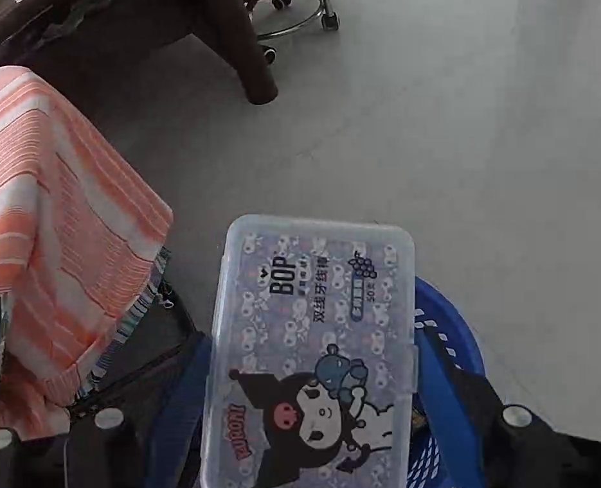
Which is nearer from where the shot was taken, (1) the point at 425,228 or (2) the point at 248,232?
(2) the point at 248,232

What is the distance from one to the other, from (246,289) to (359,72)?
88.8cm

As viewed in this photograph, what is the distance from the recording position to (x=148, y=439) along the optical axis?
7.0 centimetres

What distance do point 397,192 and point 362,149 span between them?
0.407 feet

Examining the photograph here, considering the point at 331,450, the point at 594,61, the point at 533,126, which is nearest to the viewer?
the point at 331,450

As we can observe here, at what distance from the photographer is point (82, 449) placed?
0.061 m

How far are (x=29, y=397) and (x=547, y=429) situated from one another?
1.158 feet

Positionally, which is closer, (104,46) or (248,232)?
(248,232)

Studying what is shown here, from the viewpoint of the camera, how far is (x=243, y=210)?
0.743 metres

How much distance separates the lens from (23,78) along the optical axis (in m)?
0.304

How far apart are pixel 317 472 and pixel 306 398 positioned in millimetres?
22

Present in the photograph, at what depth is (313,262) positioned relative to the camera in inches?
4.62

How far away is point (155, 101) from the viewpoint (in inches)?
38.02

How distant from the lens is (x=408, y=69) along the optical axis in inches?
33.91

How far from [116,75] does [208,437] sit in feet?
3.409

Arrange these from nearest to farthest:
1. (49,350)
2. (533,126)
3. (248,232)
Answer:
(248,232) < (49,350) < (533,126)

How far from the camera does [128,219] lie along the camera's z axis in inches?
16.23

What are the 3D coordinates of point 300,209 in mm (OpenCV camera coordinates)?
(0, -64, 721)

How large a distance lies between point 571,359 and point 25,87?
2.613 ft

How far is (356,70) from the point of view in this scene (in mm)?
885

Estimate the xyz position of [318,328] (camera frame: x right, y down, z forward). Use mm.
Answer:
(5, 24, 110)

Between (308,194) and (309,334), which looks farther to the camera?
(308,194)

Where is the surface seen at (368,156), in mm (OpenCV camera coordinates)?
(133, -170, 752)
